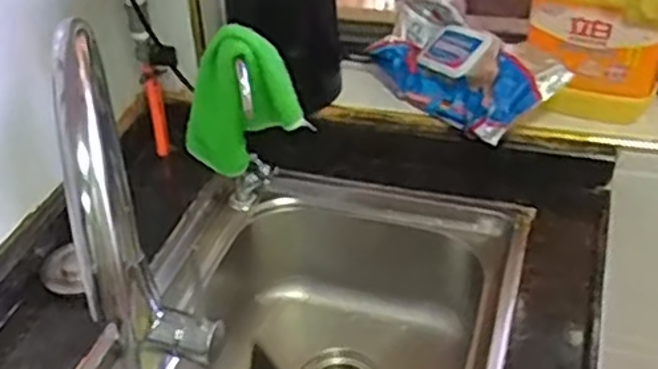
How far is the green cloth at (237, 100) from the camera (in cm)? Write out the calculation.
Edges: (222, 25), (291, 131)
Real size ≈ 13.6 cm
Size in pixels = √((291 − 222)² + (131 − 25)²) = 126 px
Focal length ≈ 790 px
Depth = focal length × real size ÷ size in pixels = 790 × 13.6 ÷ 126 = 85.3 cm
